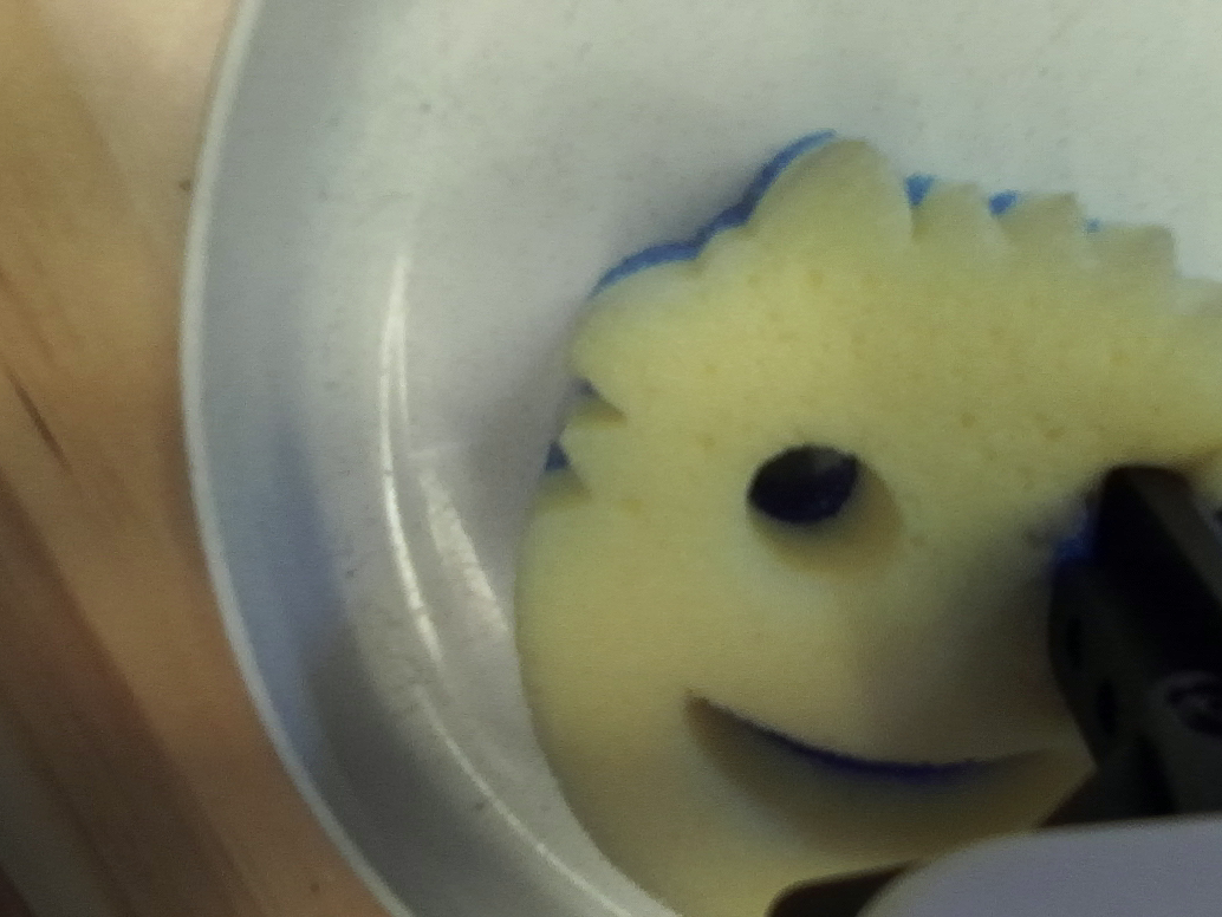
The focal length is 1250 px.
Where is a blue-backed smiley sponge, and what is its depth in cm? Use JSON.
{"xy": [881, 363], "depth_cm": 14.2}
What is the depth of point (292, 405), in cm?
16.9
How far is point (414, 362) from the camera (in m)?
0.176
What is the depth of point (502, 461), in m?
0.182
